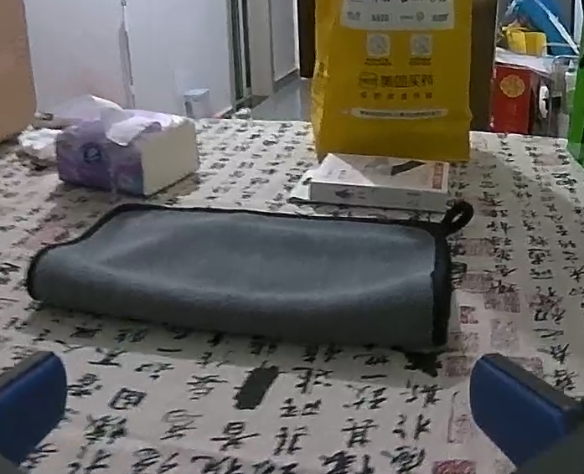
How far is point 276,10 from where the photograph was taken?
450.1 cm

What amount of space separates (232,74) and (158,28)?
96.6 centimetres

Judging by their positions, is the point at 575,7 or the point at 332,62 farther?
the point at 575,7

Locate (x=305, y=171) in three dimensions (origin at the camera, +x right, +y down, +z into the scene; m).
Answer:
(0.015, -0.073, 0.694)

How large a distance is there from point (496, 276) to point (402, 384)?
0.15 m

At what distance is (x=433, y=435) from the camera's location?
0.31m

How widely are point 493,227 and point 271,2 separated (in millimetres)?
4213

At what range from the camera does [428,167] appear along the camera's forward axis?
2.058 ft

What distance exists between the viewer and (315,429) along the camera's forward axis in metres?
0.32

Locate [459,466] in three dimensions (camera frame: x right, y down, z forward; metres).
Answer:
(0.083, 0.113, 0.285)

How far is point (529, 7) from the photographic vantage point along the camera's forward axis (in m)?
2.54

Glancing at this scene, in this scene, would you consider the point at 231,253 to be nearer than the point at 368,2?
Yes

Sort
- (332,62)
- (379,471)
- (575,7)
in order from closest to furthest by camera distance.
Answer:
(379,471)
(332,62)
(575,7)

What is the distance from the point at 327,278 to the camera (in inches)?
16.97

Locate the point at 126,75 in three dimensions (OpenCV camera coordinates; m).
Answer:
(-0.855, -0.830, 3.066)

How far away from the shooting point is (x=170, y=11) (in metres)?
2.94

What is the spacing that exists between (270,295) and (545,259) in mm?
236

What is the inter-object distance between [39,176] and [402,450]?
57.6 centimetres

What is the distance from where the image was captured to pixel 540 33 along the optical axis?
8.016ft

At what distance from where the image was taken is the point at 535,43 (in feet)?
7.80

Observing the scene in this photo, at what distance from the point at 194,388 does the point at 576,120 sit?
601 mm

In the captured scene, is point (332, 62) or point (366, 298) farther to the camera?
point (332, 62)

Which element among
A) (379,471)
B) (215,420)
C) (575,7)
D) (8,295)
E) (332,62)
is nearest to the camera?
(379,471)
